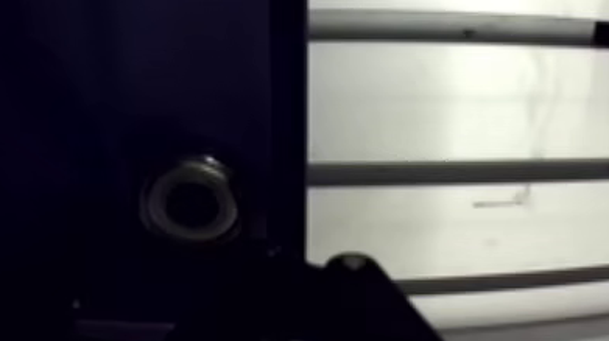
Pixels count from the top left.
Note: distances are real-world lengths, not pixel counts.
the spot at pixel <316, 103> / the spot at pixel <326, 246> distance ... 5.4 cm
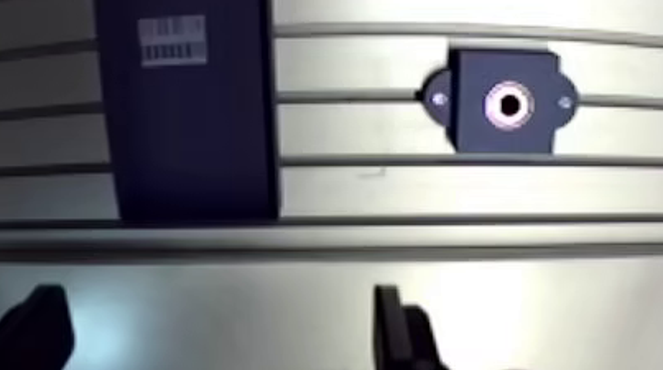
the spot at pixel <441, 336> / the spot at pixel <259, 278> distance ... 16.2 cm
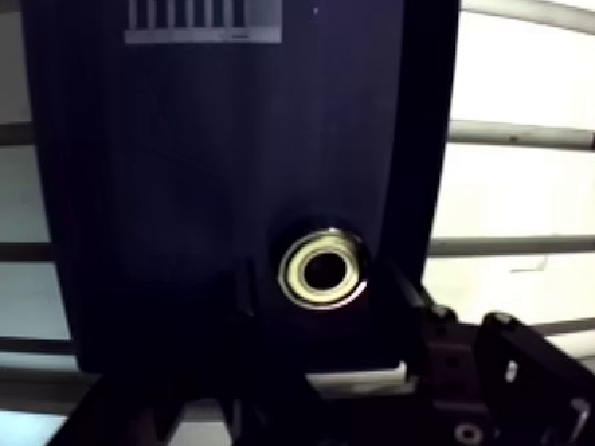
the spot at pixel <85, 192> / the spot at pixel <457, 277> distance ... 15.6 cm
